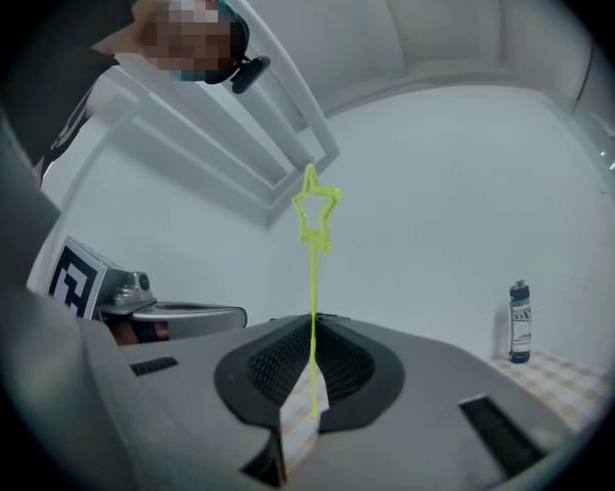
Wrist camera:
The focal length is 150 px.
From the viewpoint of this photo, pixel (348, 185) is 76.2 cm away.
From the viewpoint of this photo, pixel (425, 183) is 55.5 cm away.
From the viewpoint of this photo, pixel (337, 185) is 80.1 cm away.
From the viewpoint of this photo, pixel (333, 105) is 129.6 cm away.
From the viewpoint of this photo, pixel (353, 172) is 77.1 cm away.
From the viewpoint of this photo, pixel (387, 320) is 50.4 cm away.
